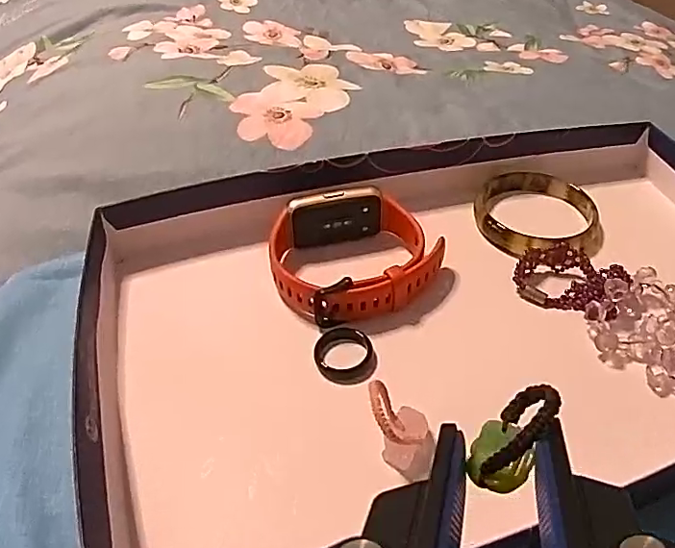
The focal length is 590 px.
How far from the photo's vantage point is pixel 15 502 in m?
0.180

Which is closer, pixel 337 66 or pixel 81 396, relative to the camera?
pixel 81 396

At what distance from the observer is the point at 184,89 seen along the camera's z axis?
1.659ft

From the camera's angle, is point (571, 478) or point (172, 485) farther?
point (172, 485)

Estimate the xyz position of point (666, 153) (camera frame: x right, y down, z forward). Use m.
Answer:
(0.180, -0.070, 0.289)

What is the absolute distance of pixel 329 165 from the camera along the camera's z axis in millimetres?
273

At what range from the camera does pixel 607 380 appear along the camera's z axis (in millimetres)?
205

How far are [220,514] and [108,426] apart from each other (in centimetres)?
5.1

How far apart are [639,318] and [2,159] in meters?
0.507

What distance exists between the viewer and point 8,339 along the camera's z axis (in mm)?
236

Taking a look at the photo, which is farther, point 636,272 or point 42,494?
point 636,272

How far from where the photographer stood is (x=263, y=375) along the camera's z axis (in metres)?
0.219

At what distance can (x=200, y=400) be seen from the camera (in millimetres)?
212

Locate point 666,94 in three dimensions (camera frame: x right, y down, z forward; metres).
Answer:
(0.380, -0.221, 0.603)

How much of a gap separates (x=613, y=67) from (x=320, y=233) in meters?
0.596

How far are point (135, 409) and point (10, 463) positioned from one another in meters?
0.057

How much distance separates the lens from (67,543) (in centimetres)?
17.0

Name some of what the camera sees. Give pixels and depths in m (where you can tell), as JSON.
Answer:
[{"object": "orange watch", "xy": [356, 270]}, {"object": "pink pendant", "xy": [404, 434], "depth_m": 0.187}, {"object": "amber bangle", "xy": [538, 217]}, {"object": "black ring", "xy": [346, 357]}, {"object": "green pendant", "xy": [499, 482], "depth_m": 0.118}, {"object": "floral quilt", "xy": [260, 35]}]
